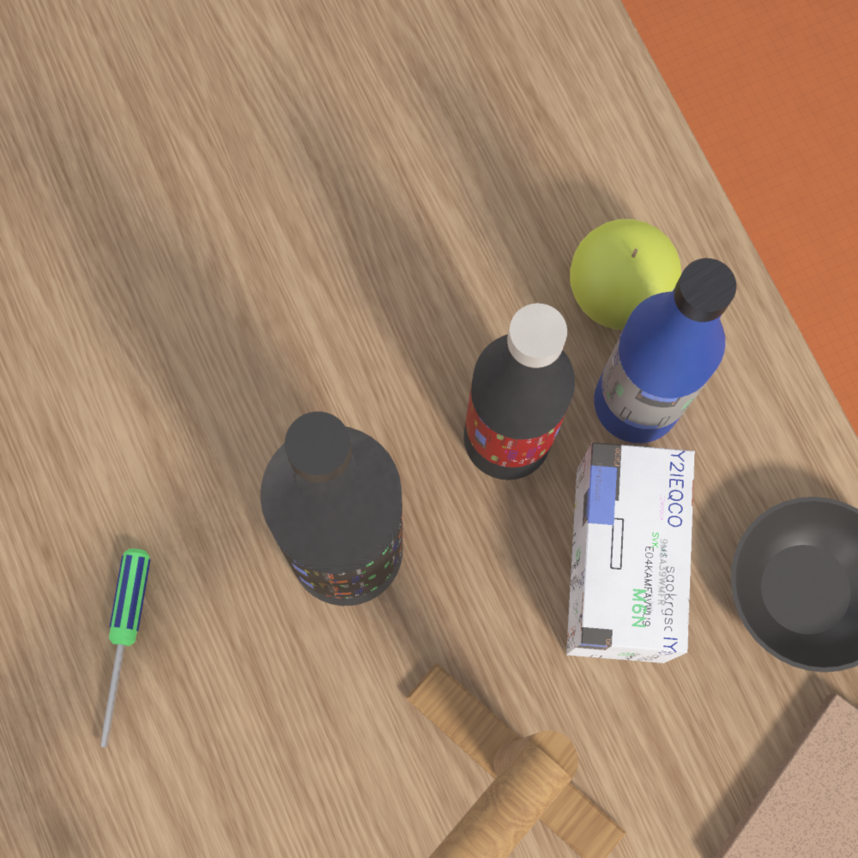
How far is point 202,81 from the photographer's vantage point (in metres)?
1.003

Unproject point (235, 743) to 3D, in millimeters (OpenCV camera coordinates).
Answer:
(-125, 203, 888)

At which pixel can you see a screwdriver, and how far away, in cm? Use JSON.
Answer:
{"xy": [125, 619], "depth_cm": 88.9}

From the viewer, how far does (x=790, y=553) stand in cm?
92.0

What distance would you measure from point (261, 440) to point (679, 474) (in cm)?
28.3

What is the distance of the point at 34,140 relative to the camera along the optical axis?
0.990m

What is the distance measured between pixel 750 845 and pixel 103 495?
0.476 m

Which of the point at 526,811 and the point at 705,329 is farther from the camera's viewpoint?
the point at 705,329

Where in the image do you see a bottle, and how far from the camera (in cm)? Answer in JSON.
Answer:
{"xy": [666, 354], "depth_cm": 78.5}

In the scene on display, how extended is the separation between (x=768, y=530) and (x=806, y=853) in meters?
0.204

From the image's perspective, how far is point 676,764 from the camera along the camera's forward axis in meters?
0.889

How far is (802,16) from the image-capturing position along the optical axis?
2029 millimetres

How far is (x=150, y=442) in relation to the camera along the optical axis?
3.071 ft

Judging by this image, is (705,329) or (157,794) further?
(157,794)

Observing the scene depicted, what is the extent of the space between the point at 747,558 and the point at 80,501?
0.446 metres

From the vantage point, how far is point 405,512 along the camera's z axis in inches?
36.49

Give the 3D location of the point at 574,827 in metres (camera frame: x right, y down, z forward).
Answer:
(0.091, 0.251, 0.867)

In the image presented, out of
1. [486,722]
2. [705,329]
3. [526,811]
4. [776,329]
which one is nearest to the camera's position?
[526,811]

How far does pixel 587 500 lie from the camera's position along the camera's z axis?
85.7 centimetres
